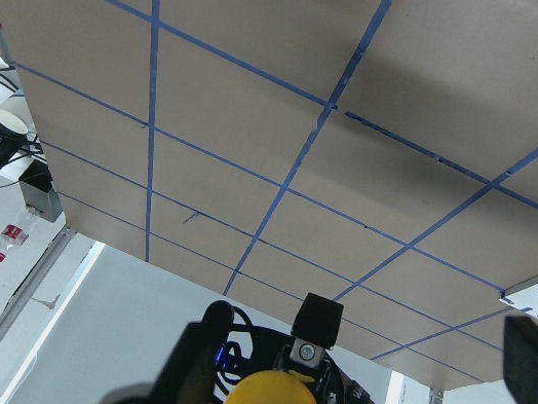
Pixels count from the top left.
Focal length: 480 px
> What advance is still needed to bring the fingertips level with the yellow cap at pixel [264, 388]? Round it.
0.02 meters along the approach axis.
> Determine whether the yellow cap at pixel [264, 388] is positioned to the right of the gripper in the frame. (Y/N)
N
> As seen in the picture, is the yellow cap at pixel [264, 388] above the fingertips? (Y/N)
N.
